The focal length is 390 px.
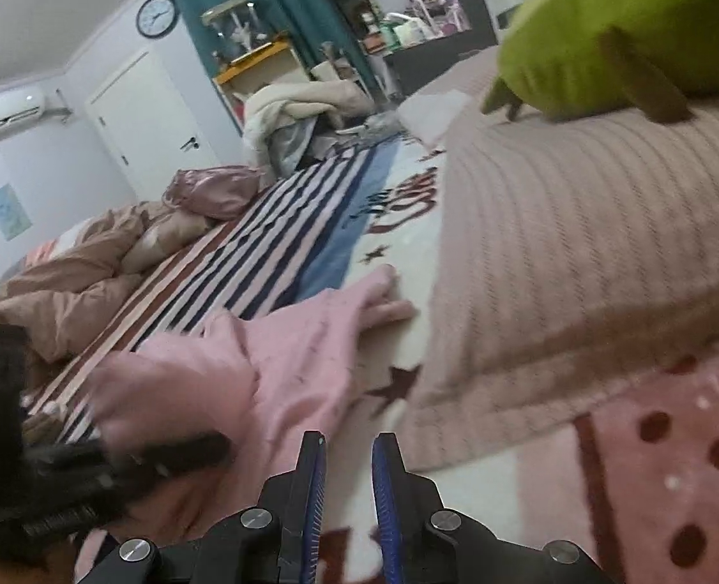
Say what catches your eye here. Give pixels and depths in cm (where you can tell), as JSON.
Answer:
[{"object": "crumpled brown quilt", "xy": [82, 276], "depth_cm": 89.3}, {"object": "ribbed beige pillow", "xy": [636, 244], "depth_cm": 15.5}, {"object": "green plush", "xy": [669, 14]}]

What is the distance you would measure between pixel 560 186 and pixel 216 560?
9.15 inches

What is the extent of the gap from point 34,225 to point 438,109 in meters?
2.974

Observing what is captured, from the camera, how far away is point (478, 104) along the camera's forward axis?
57.4cm

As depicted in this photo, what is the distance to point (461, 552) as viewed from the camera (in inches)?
2.48

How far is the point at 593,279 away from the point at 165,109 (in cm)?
369.3

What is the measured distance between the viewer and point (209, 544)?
2.43 inches

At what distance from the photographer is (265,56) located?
8.145 ft

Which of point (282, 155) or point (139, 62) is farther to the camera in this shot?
point (139, 62)

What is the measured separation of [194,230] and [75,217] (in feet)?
7.825

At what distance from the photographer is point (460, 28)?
52.11 inches

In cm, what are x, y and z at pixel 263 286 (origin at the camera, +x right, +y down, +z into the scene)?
(-14.2, -1.0, 57.2)

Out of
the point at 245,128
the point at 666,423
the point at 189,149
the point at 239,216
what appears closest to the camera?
the point at 666,423

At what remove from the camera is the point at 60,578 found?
0.417 ft

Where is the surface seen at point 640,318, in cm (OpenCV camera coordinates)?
(13.6, 0.8, 15.5)

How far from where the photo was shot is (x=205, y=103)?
2904mm

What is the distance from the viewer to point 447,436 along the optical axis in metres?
0.193

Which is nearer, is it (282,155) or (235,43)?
(282,155)
